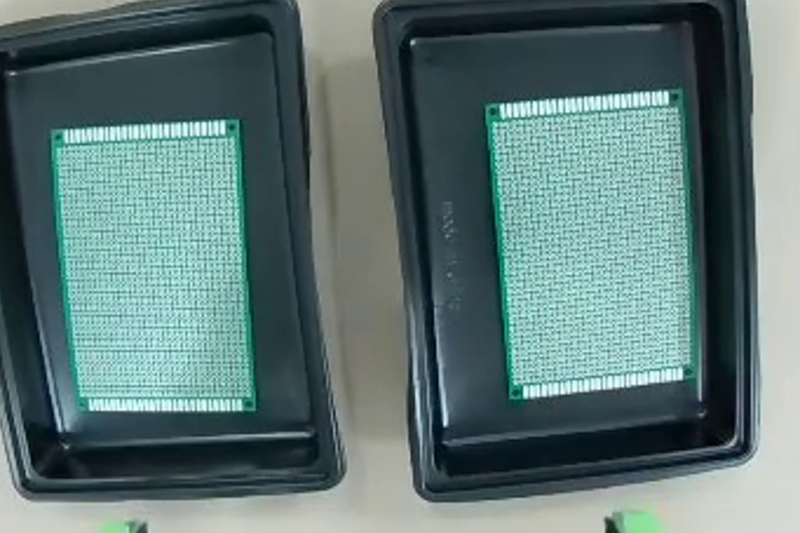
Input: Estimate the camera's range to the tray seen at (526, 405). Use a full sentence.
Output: The tray seen at (526, 405) has a depth from the camera of 13.4 in.
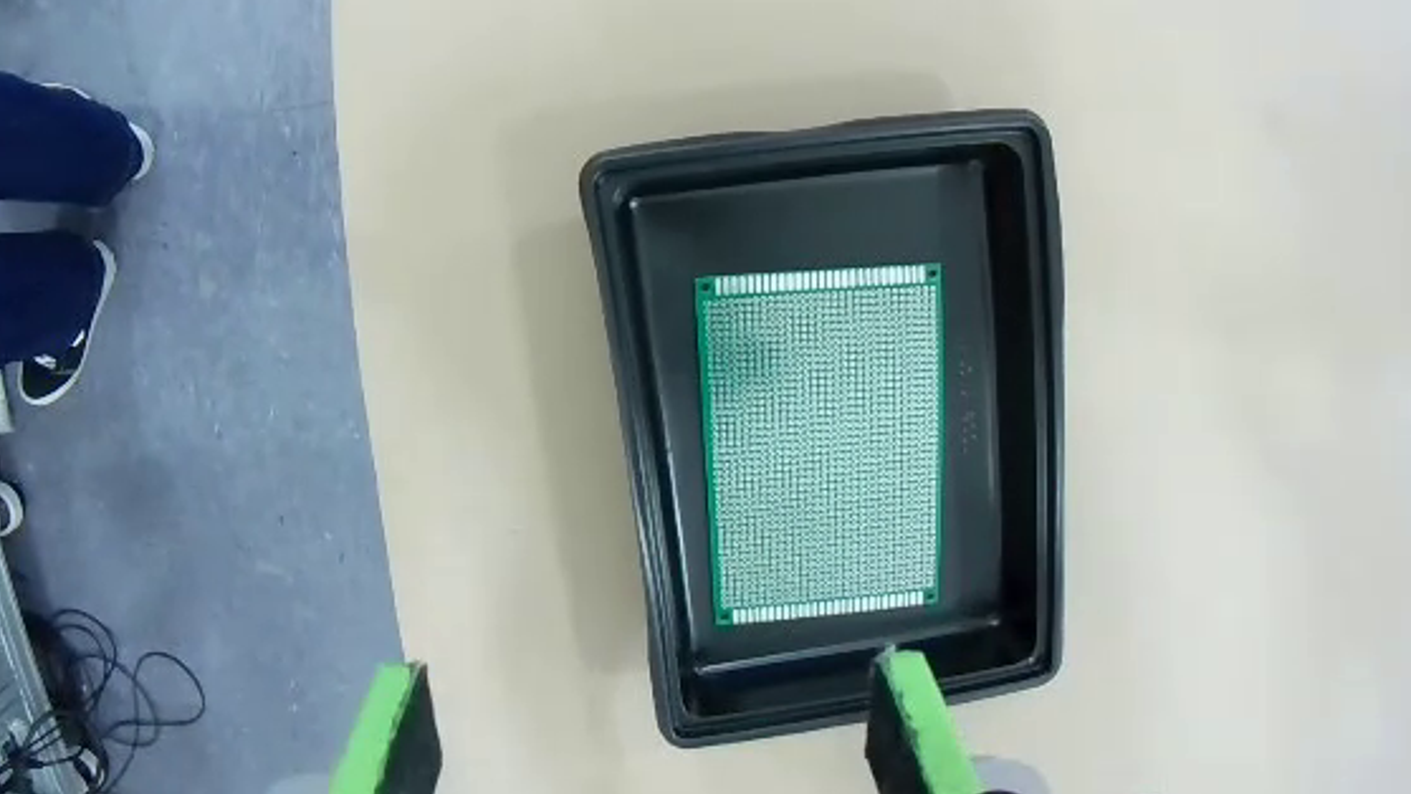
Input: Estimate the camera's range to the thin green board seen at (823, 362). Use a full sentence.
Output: The thin green board seen at (823, 362) has a depth from the camera of 11.3 in.
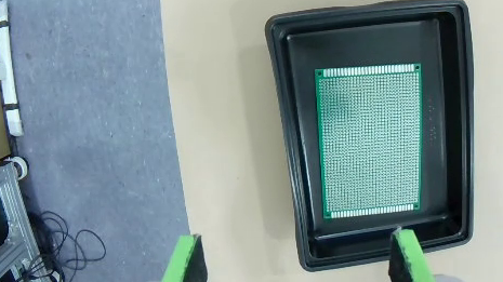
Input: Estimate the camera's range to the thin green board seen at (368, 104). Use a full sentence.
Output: The thin green board seen at (368, 104) has a depth from the camera of 11.2 in.
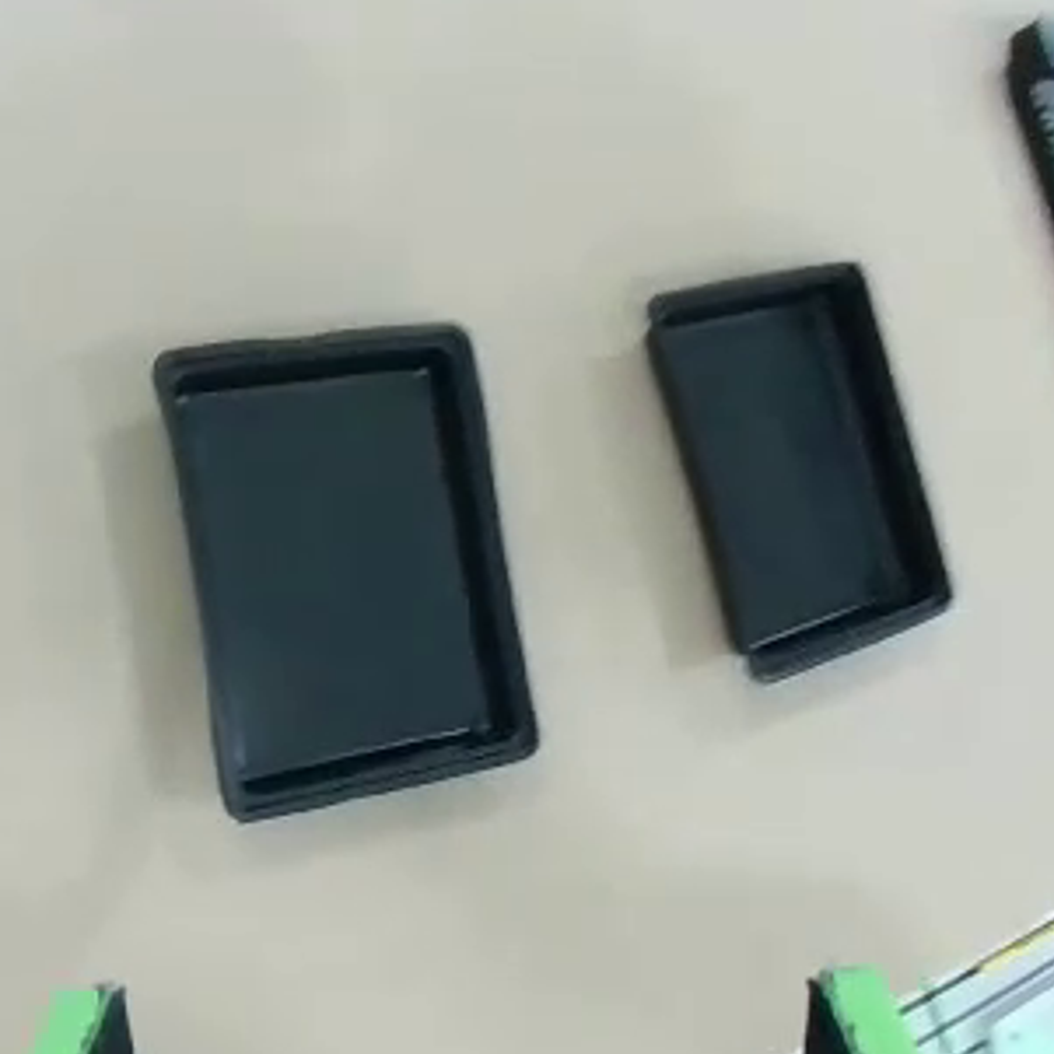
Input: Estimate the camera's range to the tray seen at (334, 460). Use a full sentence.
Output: The tray seen at (334, 460) has a depth from the camera of 21.3 in.
